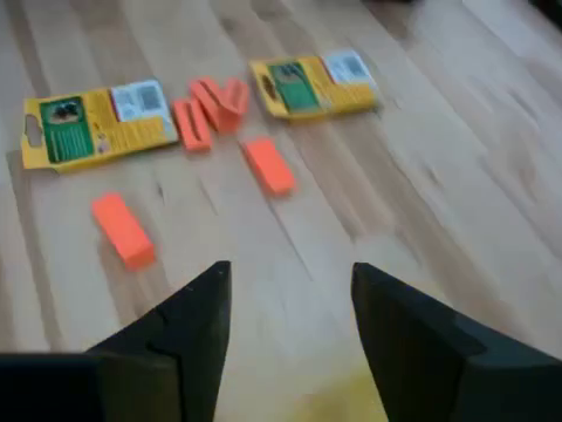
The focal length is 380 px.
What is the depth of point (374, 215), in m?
0.308
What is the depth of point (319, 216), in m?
0.301
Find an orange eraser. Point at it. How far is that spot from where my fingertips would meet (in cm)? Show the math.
Where the fingertips would meet: pixel (294, 278), depth ≈ 10.9 cm
Orange eraser: pixel (117, 222), depth ≈ 26.6 cm
Ahead = object depth - fingertip depth = 26.6 - 10.9 = 15.7 cm
Right of the fingertips ≈ -10.8 cm
Down from the fingertips ≈ -1.3 cm
Straight-line distance = √(ahead² + right² + down²) = √(15.7² + (-10.8)² + (-1.3)²) = 19.1 cm
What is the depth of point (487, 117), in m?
0.377
